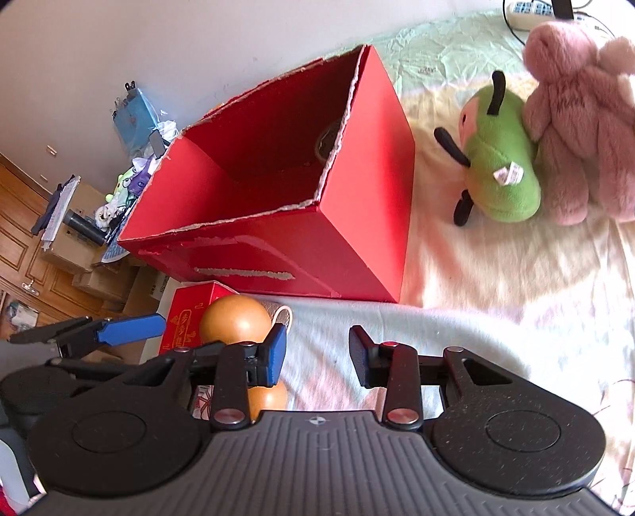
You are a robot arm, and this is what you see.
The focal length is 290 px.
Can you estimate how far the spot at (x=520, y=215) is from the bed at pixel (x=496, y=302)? 6.5 centimetres
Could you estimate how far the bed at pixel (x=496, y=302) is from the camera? 18.7 centimetres
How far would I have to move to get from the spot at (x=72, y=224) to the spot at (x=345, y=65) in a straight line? 112.5 centimetres
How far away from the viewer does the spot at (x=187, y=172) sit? 38.1 centimetres
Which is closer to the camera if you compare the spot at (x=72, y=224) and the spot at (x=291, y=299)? the spot at (x=291, y=299)
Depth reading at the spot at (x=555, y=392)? 13.1 centimetres
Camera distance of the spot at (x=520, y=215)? 16.5 centimetres
